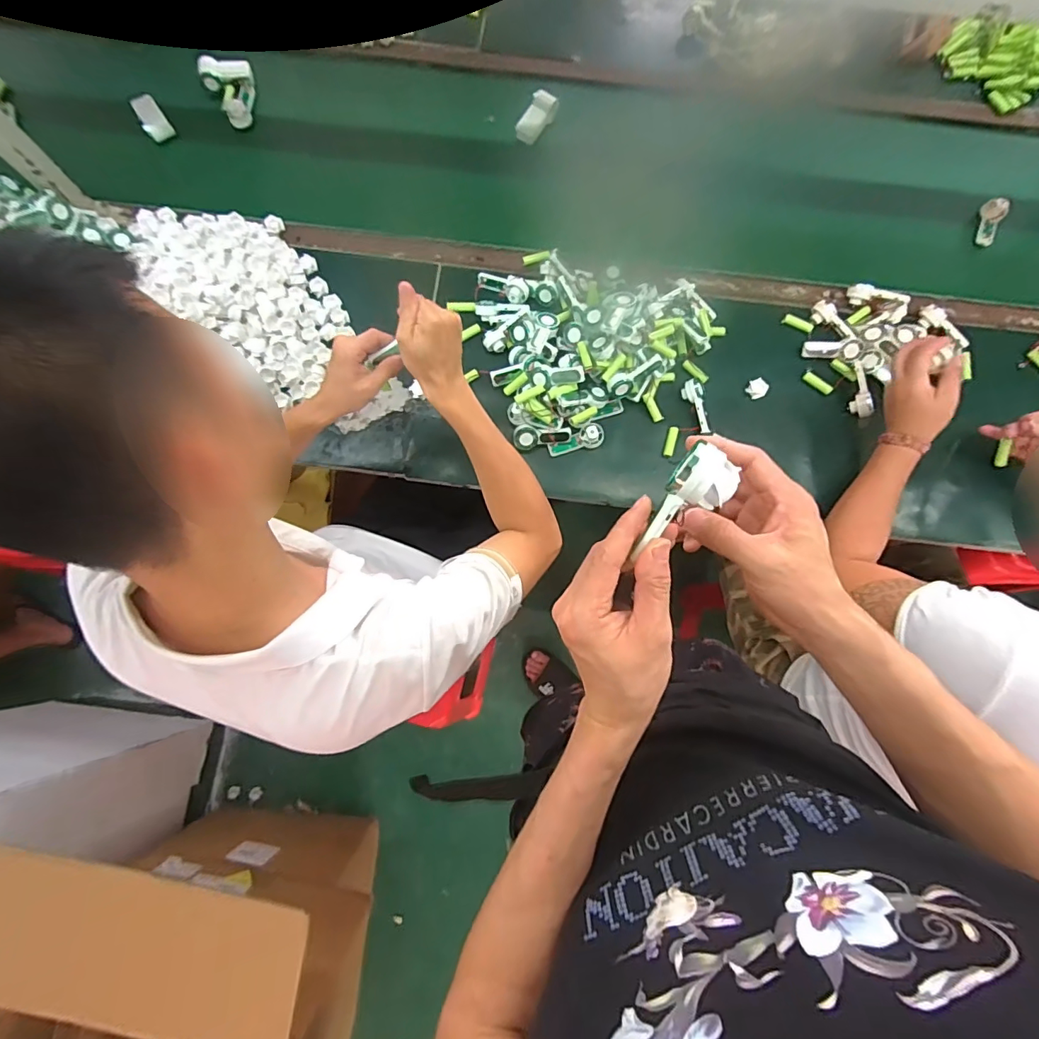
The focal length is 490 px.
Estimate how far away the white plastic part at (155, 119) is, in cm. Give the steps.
Edge pixels: (136, 96), (167, 141)
Actual span ≈ 10.5 cm
Span in pixels = √((167 - 136)² + (141 - 96)²) = 55 px
Distance = focal length × actual span / span in pixels = 490 × 10.5 / 55 = 93.5 cm
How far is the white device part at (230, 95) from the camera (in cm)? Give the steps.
Edge pixels: (201, 55), (251, 128)
Actual span ≈ 17.4 cm
Span in pixels = √((251 - 201)² + (128 - 55)²) = 88 px
Distance = focal length × actual span / span in pixels = 490 × 17.4 / 88 = 96.9 cm
